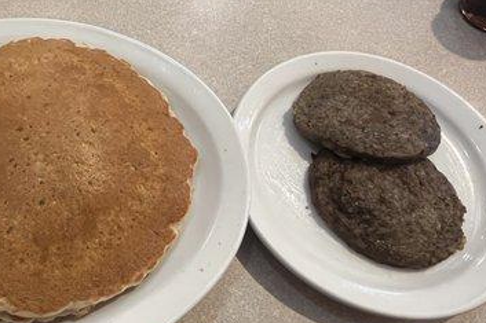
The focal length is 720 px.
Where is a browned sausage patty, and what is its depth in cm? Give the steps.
Pixel: (388, 209)
Edge pixels: (309, 177), (464, 239)
Size in the image = sqrt((464 - 309)^2 + (239 - 177)^2) = 167 px
Real size: about 10.8 cm
Depth = focal length * real size / size in the image = 720 * 10.8 / 167 = 46.6 cm
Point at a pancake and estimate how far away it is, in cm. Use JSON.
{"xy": [35, 179], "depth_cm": 41.3}
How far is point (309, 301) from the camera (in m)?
0.452
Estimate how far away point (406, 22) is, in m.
0.614
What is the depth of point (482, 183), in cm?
50.4
